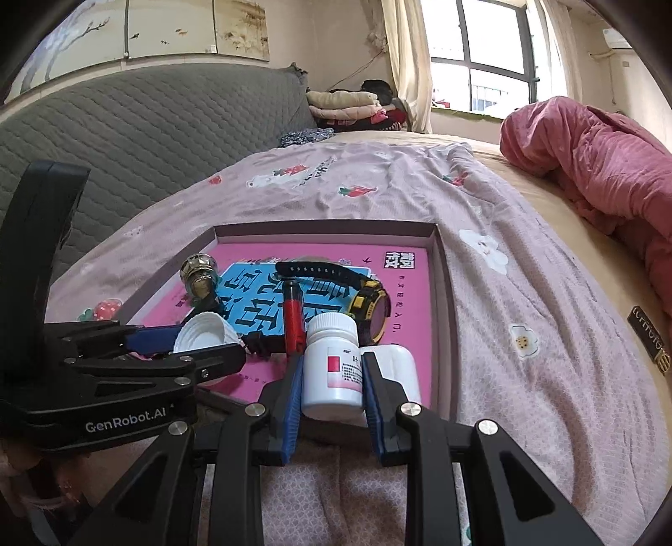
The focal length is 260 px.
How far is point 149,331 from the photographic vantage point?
0.471 feet

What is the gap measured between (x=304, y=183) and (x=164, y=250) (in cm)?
32.9

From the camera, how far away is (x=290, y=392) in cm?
8.9

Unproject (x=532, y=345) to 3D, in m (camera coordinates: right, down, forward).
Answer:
(0.162, 0.042, 0.162)

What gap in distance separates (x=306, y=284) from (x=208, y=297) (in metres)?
0.093

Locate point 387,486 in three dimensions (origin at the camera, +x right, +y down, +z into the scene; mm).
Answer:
(30, 106, 111)

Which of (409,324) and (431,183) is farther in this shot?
(431,183)

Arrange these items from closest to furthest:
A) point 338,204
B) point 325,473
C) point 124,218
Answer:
point 325,473 < point 338,204 < point 124,218

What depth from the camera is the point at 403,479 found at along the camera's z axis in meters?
0.112

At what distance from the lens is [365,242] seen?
29.2 cm

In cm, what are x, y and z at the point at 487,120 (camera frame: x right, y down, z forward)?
(161.0, -182.0, 188.4)

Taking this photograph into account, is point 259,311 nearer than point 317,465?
No

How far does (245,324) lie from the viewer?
0.691 feet

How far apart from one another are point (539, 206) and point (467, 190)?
19.1cm

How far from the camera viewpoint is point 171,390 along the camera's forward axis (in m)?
0.077

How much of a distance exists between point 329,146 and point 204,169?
486 millimetres

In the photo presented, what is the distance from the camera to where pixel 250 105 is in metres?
0.978

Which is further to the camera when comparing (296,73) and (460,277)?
(296,73)

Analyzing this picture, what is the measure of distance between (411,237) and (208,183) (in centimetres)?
64.9

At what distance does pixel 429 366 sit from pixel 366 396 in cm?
8.0

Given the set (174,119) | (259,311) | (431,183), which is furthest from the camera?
(174,119)

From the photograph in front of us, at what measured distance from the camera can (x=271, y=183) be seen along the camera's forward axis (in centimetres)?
55.8

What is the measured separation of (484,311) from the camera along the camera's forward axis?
0.641 feet
